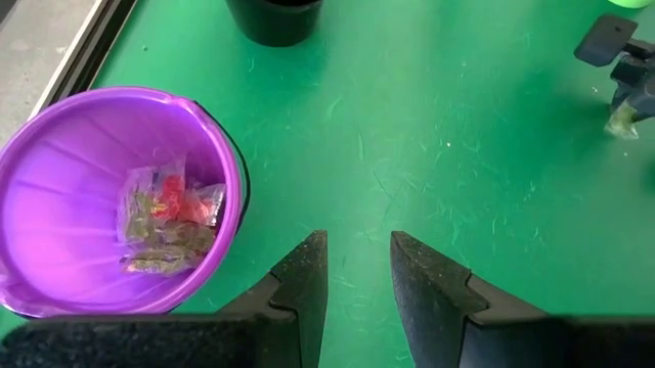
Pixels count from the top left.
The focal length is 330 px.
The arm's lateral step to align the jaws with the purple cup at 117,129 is 18.5 cm to the left.
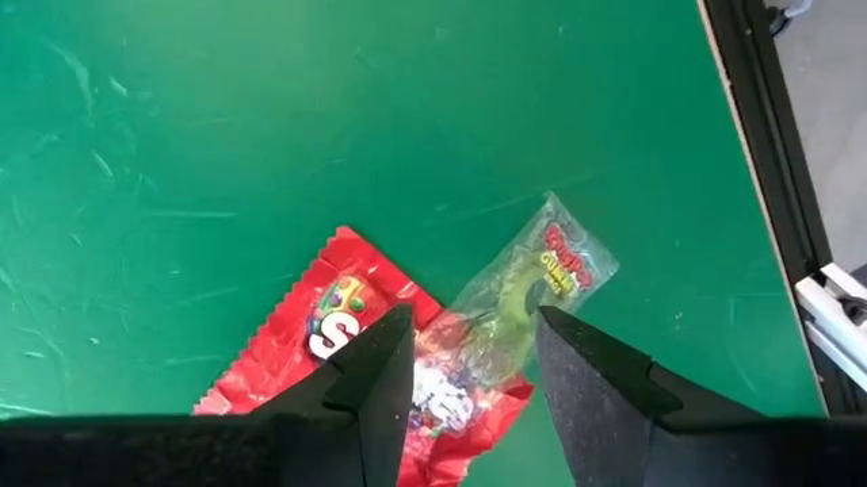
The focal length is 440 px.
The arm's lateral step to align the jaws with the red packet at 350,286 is 3.6 cm to the left.
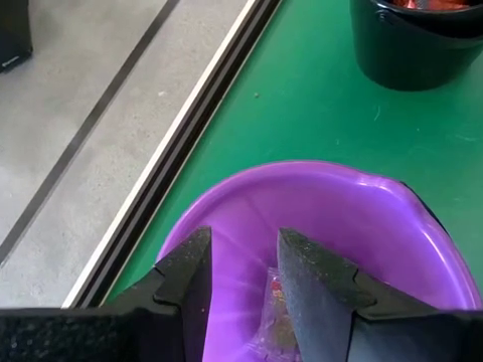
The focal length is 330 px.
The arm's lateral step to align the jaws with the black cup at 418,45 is 14.3 cm to the right.
